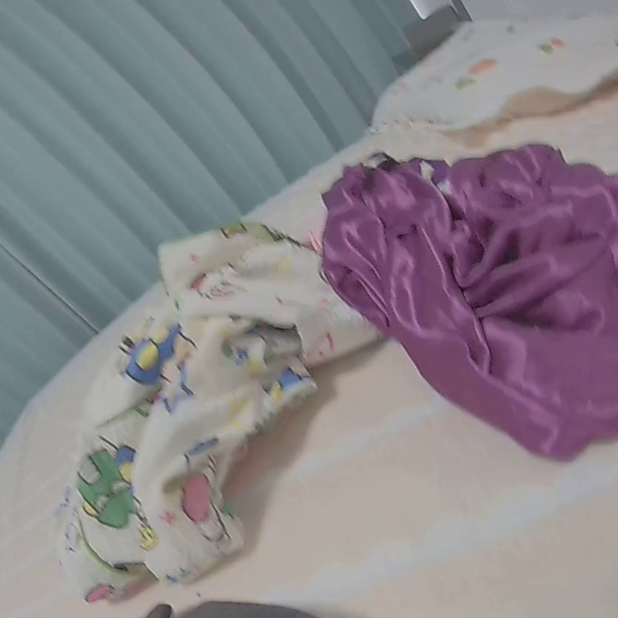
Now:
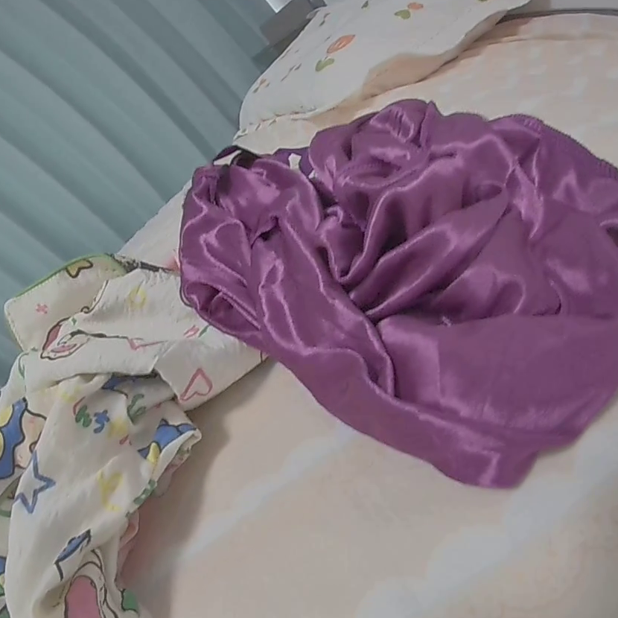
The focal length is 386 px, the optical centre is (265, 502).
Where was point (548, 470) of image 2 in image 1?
[596, 454]
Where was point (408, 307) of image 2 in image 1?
[509, 313]
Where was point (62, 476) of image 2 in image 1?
[202, 391]
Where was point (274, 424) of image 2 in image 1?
[379, 390]
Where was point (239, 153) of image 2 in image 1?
[383, 159]
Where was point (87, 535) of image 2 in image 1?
[214, 440]
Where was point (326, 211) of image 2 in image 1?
[454, 224]
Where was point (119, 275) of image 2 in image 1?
[268, 243]
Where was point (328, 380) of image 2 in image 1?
[436, 356]
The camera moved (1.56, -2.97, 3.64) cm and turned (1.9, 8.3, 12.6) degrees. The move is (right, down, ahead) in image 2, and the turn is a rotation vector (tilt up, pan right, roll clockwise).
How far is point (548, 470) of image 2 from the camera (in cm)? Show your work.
In image 1: (596, 454)
Lens distortion: too large to triangulate
Estimated depth: about 10.4 cm
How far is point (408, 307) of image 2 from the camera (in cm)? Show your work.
In image 1: (509, 313)
Lens distortion: too large to triangulate
Estimated depth: about 13.1 cm
